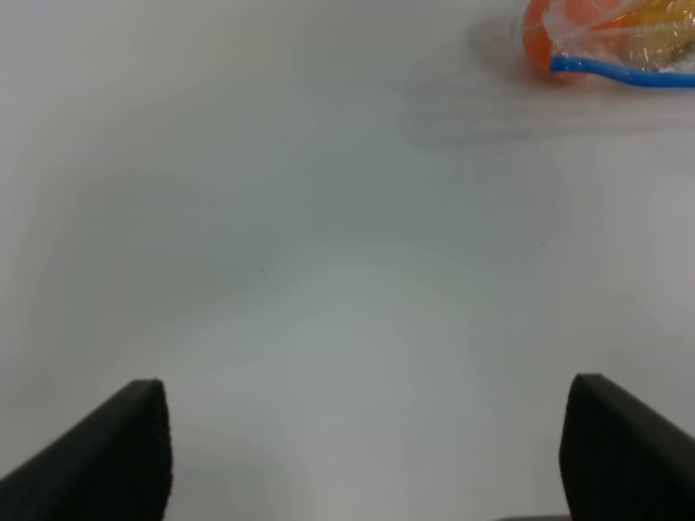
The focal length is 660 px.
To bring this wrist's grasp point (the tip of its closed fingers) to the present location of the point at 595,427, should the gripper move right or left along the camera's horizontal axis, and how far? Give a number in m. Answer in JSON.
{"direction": "right", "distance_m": 0.036}

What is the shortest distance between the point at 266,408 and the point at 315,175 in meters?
0.18

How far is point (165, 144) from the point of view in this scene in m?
0.47

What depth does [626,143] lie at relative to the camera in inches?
19.37

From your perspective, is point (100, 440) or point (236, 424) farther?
point (236, 424)

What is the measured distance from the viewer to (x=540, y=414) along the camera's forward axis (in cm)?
36.5

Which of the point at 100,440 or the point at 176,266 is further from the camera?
the point at 176,266

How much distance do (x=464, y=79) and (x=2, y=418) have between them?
1.303 feet

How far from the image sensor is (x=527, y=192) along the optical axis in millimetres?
461

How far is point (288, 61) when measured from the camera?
0.53 metres

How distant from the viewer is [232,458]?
344mm

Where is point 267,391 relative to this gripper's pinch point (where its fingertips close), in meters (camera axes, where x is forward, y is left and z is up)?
(0.243, 0.051, -0.040)

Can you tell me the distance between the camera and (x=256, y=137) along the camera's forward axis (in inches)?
18.92

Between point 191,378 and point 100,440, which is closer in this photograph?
point 100,440

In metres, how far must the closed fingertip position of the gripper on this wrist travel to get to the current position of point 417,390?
0.25

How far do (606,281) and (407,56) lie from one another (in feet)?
0.81

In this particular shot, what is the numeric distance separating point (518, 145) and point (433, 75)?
0.10 meters

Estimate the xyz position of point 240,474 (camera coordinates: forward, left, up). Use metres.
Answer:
(0.339, 0.058, -0.108)

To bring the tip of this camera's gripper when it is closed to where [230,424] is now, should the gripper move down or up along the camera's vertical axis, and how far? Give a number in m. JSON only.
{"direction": "down", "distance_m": 0.056}

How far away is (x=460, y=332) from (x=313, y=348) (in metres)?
0.09

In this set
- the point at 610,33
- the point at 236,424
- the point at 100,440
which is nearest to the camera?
the point at 100,440

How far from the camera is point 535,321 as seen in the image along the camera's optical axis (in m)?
0.40

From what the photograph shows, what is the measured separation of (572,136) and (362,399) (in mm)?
267

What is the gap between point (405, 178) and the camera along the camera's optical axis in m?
0.46

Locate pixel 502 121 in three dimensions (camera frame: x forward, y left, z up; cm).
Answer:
(50.1, -11.3, 10.9)

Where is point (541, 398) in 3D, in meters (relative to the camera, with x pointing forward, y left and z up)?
(0.370, -0.105, -0.075)

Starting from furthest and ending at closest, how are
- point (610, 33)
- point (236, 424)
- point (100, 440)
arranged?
1. point (610, 33)
2. point (236, 424)
3. point (100, 440)
